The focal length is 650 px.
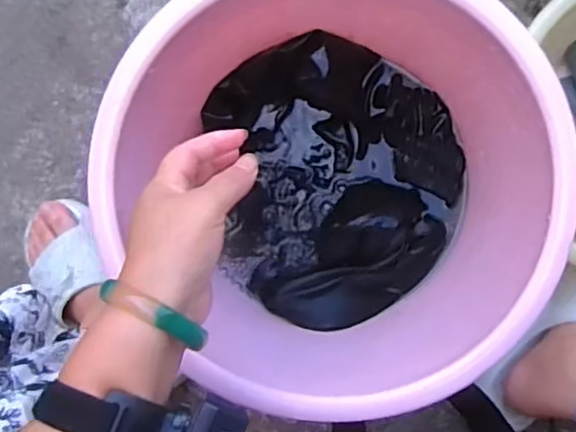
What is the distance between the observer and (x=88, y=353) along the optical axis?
0.33 meters

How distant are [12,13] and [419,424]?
2.165 ft

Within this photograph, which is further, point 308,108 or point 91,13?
point 91,13

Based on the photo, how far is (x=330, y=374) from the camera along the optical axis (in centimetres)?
49.1

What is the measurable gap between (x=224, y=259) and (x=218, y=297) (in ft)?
0.14

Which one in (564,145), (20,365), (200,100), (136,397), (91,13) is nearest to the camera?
(136,397)

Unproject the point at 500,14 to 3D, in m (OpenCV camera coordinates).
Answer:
(0.142, -0.135, 0.433)

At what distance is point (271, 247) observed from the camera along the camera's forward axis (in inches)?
24.49

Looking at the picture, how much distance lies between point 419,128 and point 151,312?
34.9 cm

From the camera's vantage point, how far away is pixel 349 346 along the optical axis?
54.6cm

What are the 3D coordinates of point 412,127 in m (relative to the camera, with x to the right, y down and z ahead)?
(0.115, -0.081, 0.593)

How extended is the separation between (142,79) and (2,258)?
41.8 centimetres

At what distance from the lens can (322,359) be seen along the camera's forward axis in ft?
1.70

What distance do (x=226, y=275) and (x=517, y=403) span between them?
0.34 metres

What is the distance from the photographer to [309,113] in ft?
1.99

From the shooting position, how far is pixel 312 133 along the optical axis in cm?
60.7

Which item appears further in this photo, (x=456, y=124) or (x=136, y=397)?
(x=456, y=124)

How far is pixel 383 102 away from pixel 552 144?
0.631 feet

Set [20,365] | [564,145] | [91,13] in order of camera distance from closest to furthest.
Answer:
[564,145]
[20,365]
[91,13]

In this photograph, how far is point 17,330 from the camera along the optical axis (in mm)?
537

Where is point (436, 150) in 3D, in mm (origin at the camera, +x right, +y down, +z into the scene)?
(137, -60, 593)

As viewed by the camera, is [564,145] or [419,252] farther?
[419,252]

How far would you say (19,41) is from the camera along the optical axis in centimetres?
73.7
